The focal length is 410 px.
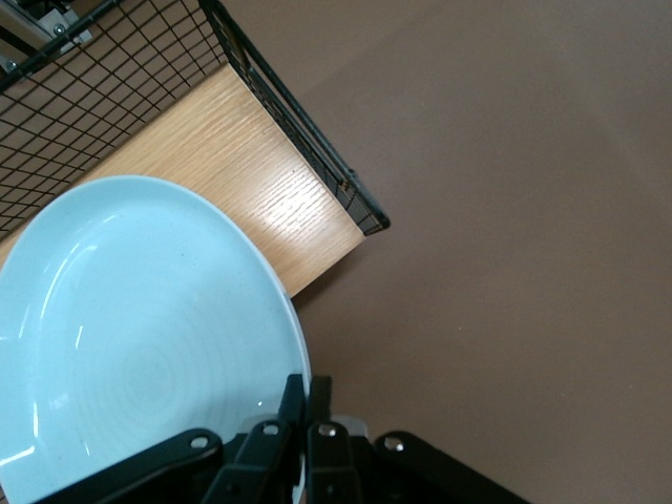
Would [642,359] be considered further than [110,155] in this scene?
Yes

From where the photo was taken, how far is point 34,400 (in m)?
0.170

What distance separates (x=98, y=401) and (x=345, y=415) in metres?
0.314

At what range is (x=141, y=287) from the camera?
164 mm

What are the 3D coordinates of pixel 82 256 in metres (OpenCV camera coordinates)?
(-0.107, 0.001, 0.168)

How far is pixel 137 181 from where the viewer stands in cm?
15.5

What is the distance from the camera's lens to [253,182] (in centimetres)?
27.4

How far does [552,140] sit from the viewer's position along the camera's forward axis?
0.439m

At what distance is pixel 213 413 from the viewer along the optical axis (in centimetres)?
16.1

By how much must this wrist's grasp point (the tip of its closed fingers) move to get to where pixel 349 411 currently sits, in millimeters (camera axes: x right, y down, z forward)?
(22, 111, 276)

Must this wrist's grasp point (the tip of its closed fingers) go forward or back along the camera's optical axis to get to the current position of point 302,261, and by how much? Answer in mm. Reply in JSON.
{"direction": "forward", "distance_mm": 112}

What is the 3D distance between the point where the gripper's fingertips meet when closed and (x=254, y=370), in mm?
27

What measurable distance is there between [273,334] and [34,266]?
104mm

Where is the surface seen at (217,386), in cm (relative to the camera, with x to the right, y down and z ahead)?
(-4.7, 5.2, 15.9)

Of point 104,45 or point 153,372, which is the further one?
point 104,45

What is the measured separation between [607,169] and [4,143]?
25.53 inches

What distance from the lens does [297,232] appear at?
0.275m

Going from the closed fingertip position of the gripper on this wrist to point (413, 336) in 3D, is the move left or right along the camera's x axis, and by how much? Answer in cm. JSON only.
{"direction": "right", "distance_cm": 9.1}

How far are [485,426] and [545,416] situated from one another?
0.223ft

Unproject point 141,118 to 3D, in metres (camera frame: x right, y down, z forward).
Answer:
(-0.206, -0.141, 0.421)

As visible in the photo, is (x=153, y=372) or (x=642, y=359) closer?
(x=153, y=372)

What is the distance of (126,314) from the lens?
0.165 m

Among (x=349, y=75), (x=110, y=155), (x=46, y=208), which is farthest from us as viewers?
(x=349, y=75)

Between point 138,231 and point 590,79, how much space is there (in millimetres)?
485

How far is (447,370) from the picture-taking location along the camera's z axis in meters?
0.442

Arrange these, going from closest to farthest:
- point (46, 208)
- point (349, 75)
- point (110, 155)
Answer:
point (46, 208) → point (110, 155) → point (349, 75)
